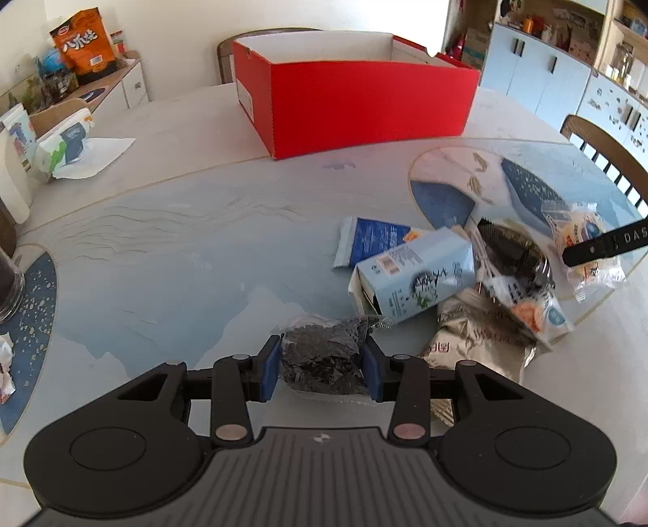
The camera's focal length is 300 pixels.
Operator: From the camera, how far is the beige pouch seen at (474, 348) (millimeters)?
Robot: 146 millimeters or so.
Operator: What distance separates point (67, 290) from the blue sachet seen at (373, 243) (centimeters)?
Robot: Straight line: 26.3 centimeters.
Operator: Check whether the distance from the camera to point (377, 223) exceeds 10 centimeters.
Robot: Yes.
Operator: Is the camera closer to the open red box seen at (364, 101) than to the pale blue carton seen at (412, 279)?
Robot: No.
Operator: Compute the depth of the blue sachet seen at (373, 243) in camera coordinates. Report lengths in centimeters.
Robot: Depth: 21.9 centimeters.
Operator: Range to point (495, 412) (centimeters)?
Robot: It's 6.0 centimeters away.
